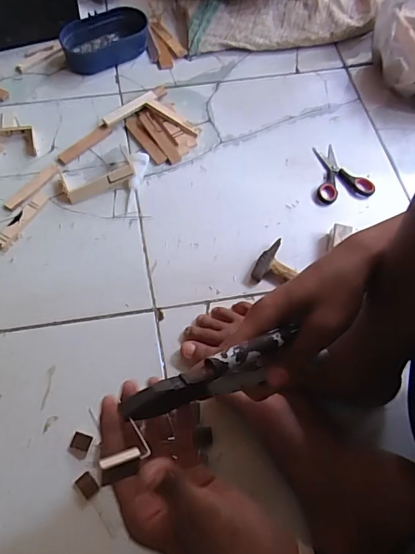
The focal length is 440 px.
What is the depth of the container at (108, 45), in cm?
77.1
